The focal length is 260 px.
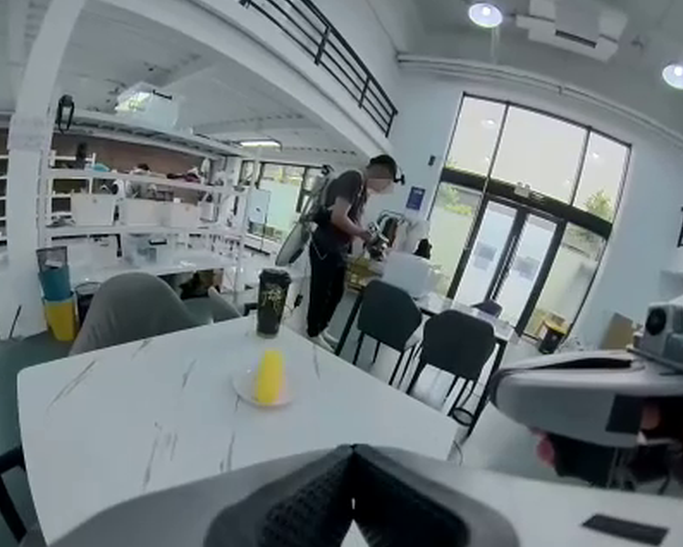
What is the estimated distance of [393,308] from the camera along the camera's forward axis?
5.230 feet

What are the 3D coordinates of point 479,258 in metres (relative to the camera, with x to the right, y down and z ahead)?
(2.707, -0.349, 4.785)

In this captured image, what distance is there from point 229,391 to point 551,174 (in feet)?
19.556

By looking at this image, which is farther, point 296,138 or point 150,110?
point 296,138

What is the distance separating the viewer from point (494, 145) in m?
4.528

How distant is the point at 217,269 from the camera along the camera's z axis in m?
2.874

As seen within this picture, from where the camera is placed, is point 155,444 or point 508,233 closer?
point 155,444

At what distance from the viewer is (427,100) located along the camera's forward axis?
485.4 centimetres

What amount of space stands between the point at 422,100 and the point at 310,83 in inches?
123.67

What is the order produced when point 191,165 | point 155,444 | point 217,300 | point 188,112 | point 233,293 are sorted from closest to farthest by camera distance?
point 155,444 < point 217,300 < point 233,293 < point 188,112 < point 191,165

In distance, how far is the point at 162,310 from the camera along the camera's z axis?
2.771 feet

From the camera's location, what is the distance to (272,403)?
45.4 cm

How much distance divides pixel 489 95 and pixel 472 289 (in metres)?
4.031

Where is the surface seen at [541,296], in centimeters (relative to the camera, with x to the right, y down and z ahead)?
(383.4, 32.7, 422.5)

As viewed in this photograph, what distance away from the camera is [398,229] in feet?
16.324

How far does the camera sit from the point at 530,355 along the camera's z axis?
3.596m

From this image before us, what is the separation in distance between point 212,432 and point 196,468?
0.249 feet

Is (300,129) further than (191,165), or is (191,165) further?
(191,165)

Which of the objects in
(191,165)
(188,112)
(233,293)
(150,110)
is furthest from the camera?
(191,165)

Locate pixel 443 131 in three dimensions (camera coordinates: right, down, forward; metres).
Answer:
(1.977, -2.889, 4.781)

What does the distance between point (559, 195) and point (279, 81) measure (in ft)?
16.370

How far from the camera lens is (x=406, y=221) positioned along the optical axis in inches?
195.33

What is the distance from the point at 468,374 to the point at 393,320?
1.919ft
